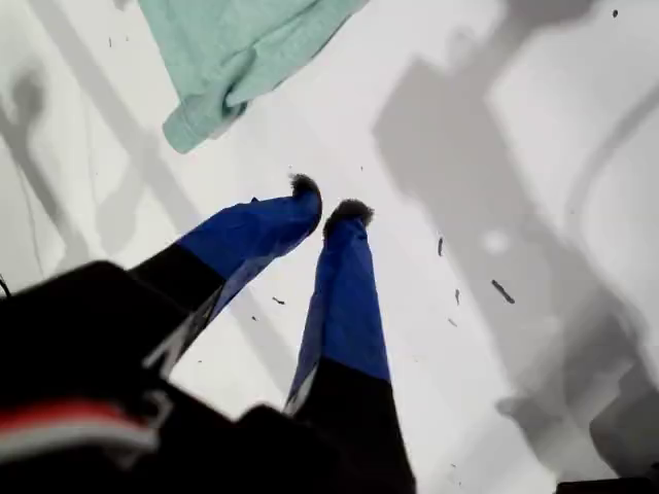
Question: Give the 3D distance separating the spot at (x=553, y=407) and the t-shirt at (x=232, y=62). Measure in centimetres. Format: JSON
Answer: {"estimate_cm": 28.8}

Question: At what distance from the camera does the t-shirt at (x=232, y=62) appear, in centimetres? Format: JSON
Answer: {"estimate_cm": 32.9}

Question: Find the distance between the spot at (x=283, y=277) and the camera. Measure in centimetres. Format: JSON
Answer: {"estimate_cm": 36.8}

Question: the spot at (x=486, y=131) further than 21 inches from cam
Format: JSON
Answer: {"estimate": false}

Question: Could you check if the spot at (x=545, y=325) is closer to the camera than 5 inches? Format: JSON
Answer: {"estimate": false}

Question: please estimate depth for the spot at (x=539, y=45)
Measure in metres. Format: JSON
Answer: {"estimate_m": 0.238}

